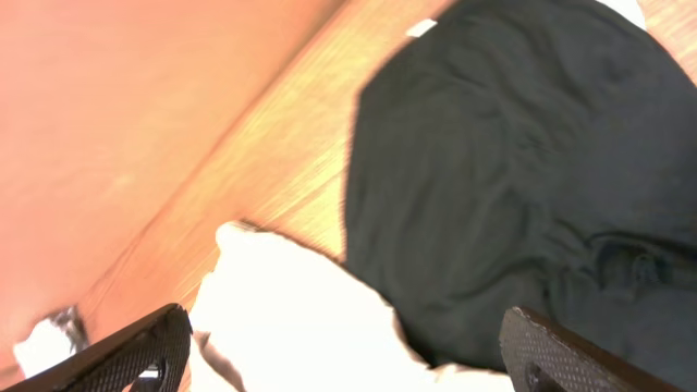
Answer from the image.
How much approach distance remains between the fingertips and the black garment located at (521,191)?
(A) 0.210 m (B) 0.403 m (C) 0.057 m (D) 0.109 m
(A) 0.210 m
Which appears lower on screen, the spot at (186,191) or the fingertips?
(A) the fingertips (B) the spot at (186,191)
(A) the fingertips
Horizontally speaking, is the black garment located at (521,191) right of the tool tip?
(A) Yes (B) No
(A) Yes
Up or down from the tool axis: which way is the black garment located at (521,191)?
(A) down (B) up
(A) down
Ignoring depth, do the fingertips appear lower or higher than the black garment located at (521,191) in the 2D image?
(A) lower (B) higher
(A) lower
